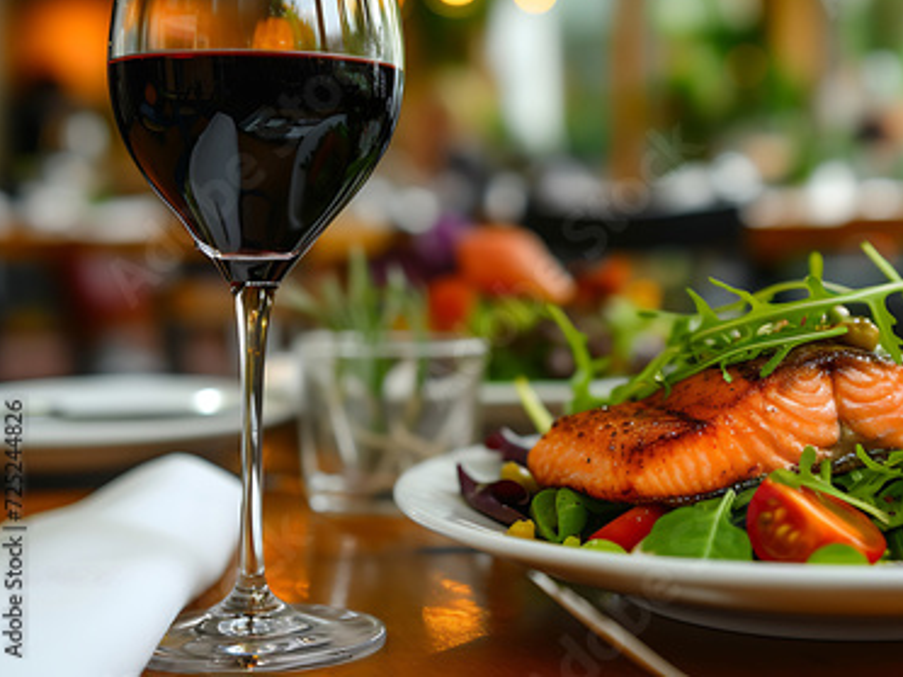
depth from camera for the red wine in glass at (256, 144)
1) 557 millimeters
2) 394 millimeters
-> 1
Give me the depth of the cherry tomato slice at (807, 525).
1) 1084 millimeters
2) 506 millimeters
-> 2
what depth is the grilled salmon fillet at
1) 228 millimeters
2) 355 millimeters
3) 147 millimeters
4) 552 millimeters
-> 4
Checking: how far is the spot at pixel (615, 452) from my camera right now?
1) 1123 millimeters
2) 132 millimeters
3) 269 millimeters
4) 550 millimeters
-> 4
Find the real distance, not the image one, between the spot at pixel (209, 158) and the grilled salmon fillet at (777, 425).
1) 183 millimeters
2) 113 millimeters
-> 1
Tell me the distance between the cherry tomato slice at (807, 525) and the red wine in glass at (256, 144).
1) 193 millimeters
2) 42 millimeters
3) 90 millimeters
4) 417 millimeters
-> 1
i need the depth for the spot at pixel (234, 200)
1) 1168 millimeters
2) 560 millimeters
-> 2
